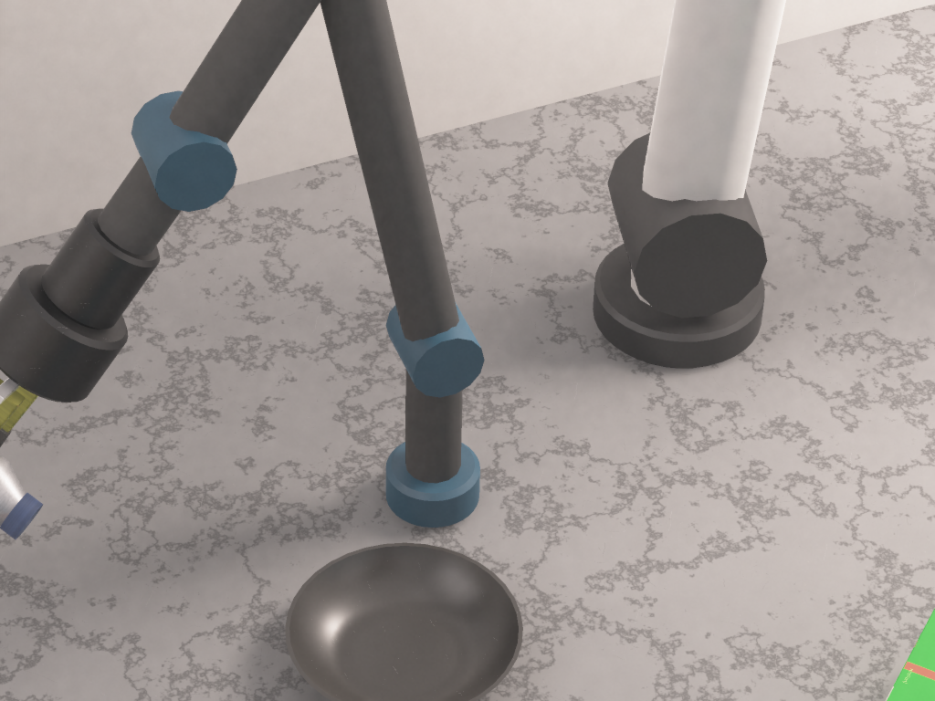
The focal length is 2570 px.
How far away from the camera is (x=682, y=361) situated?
199.7 cm

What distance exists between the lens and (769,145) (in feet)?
7.311

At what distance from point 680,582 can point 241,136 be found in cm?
57.3

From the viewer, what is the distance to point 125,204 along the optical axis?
1608 mm

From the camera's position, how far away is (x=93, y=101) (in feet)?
6.739

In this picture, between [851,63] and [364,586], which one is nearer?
[364,586]

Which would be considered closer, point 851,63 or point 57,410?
point 57,410

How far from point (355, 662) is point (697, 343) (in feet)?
1.317

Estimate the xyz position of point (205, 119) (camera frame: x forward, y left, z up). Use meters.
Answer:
(1.577, 0.161, 0.142)

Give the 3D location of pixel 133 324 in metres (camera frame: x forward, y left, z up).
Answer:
(2.034, 0.264, 0.021)

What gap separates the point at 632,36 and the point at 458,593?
0.657m

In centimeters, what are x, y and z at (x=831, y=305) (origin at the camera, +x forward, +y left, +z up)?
(206.8, -29.3, 3.6)

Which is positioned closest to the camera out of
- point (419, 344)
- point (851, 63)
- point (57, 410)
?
point (419, 344)

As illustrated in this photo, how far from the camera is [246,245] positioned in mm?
2112

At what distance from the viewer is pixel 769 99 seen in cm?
228.0

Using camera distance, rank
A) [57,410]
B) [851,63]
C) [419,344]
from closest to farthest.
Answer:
[419,344] → [57,410] → [851,63]

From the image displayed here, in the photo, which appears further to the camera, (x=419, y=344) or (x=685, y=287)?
(x=685, y=287)

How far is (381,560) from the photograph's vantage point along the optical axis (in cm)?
181.2

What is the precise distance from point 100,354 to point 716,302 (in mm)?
544

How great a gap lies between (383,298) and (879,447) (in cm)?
41.4

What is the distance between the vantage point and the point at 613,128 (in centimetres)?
224.3

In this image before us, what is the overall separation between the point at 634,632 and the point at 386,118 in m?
0.420

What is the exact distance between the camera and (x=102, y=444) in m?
1.930
